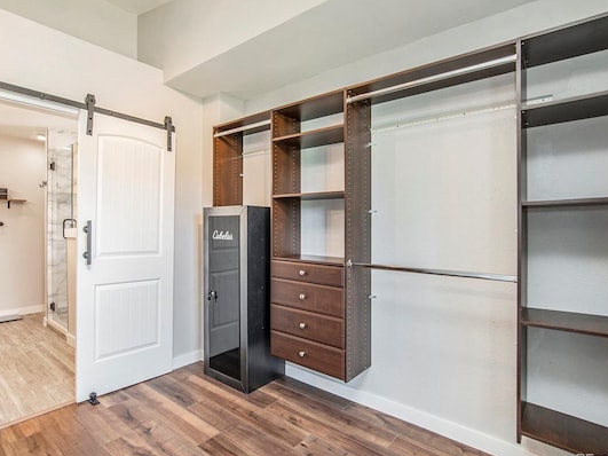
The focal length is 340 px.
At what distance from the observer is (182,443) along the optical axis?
204 centimetres

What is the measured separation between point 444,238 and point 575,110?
3.01 feet

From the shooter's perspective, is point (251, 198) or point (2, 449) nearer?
point (2, 449)

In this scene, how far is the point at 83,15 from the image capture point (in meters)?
3.02

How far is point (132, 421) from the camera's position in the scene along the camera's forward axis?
224 cm

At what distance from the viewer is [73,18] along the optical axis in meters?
2.97

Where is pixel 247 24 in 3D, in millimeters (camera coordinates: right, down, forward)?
(-386, -1379, 2269)

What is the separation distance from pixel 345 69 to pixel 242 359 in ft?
7.93

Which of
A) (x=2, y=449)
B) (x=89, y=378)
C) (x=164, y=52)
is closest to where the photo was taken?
(x=2, y=449)

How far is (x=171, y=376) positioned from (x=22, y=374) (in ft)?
4.32

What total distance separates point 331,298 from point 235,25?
6.59ft

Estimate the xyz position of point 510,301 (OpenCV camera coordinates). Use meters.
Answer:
(1.17, 0.42, 2.02)

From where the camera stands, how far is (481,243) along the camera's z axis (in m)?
2.11

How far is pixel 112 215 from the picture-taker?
262 cm

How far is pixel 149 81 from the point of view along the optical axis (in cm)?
290

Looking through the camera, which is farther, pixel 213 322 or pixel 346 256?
pixel 213 322

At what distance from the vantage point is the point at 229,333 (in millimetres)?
2829

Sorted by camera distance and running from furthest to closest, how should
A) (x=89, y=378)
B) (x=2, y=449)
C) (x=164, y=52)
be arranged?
(x=164, y=52) > (x=89, y=378) > (x=2, y=449)

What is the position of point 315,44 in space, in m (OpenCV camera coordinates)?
(0.07, -1.26, 2.32)

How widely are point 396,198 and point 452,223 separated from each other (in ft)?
1.31

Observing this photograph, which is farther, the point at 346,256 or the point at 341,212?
the point at 341,212

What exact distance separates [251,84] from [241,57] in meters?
0.49

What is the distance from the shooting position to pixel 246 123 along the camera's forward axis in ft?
9.78
